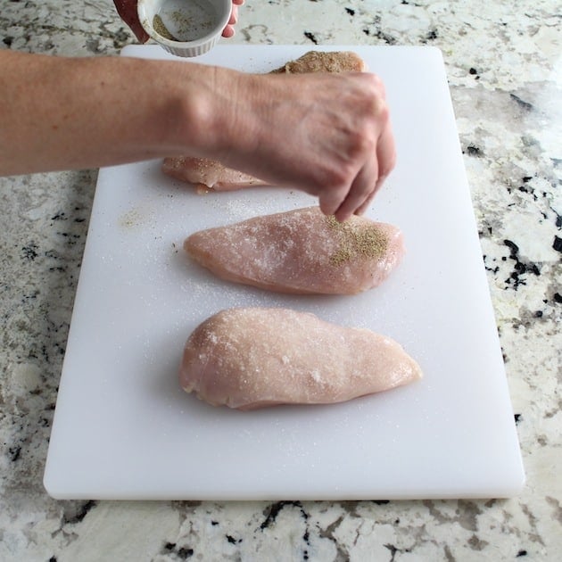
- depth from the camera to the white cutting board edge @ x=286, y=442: 0.724 m
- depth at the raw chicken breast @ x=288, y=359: 0.728 m
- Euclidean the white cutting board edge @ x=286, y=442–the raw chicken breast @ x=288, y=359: 0.057 m
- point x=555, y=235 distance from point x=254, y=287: 0.257 m
